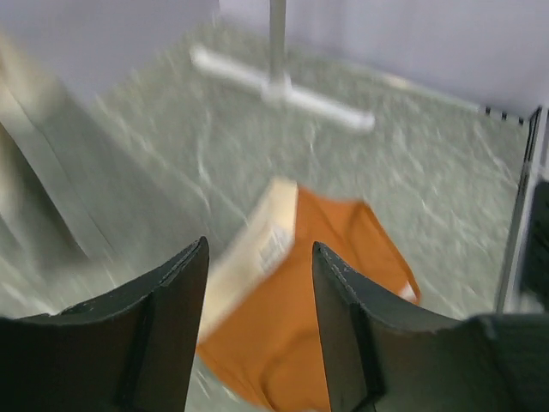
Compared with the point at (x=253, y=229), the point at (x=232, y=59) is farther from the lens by 218 mm.
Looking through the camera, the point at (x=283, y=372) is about 355 mm away.
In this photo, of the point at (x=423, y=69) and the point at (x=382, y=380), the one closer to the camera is the point at (x=382, y=380).
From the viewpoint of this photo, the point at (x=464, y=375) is 37 mm away.
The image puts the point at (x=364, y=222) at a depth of 463 mm.
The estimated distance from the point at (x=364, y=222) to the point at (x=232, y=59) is 441 mm.
